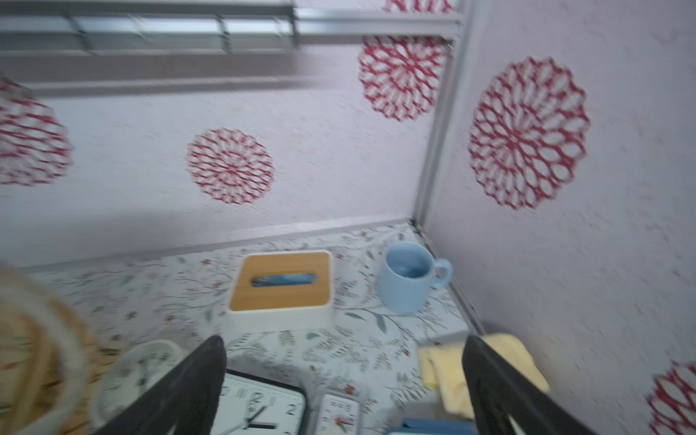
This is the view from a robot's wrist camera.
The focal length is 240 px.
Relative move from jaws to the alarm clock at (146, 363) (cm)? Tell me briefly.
Looks like 28.8 centimeters left, 24.9 centimeters down and 15.8 centimeters forward.
